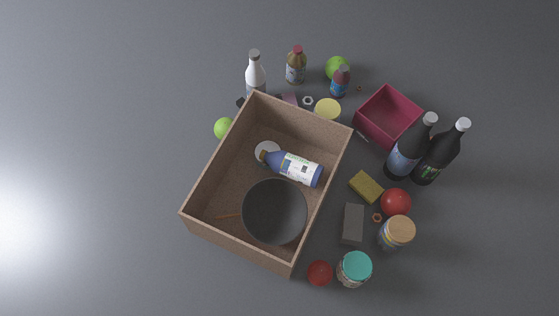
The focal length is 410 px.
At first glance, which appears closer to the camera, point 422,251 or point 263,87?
point 422,251

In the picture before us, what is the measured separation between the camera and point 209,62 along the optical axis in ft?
4.52

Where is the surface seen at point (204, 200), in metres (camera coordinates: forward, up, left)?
(1.109, -0.116, 0.204)

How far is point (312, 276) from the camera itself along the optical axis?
3.373ft

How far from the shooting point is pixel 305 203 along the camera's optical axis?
1015mm

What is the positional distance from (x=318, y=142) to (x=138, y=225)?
564 mm

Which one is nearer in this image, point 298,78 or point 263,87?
point 263,87

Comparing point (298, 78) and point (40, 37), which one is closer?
point (298, 78)

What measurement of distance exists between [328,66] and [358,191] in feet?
1.38

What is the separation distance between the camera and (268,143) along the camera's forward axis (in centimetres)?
120.6

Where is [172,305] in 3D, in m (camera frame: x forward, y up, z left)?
(1.040, -0.376, 0.274)

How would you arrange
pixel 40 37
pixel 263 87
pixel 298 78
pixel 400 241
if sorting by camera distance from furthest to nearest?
pixel 40 37 > pixel 298 78 > pixel 263 87 > pixel 400 241

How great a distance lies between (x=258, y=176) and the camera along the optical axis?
119.7cm

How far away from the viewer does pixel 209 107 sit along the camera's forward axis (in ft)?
4.27

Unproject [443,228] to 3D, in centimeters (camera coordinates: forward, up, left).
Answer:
(114.4, -19.7, -46.0)

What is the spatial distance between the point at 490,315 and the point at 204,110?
98.9cm

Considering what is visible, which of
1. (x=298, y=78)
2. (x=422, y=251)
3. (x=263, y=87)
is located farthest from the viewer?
(x=298, y=78)

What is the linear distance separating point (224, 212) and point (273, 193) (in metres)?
0.18

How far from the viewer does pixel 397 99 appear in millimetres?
1279

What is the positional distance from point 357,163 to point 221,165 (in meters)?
0.41

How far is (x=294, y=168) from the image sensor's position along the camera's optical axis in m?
1.11

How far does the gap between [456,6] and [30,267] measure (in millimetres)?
1630

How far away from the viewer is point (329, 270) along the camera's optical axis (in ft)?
3.39
